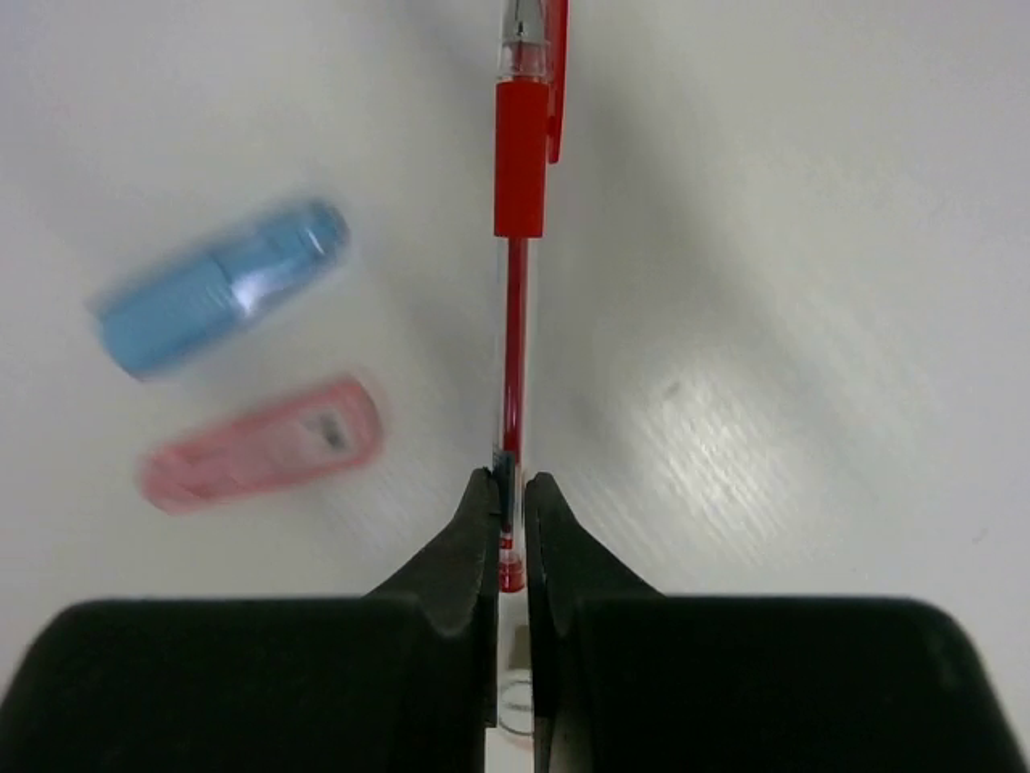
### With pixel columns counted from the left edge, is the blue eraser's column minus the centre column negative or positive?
Negative.

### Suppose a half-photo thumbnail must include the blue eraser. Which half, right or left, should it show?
Left.

